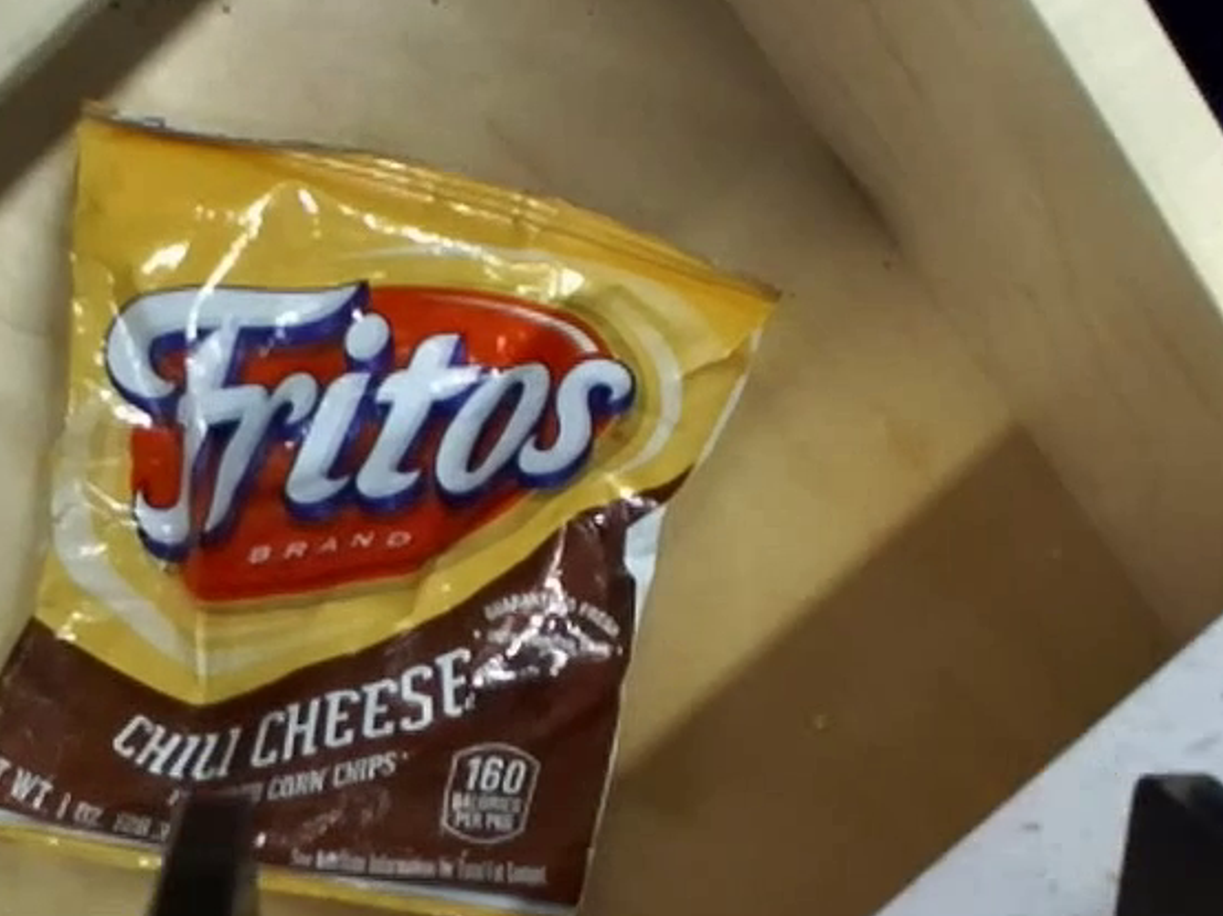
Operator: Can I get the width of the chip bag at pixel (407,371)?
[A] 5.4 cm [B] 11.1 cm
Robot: B
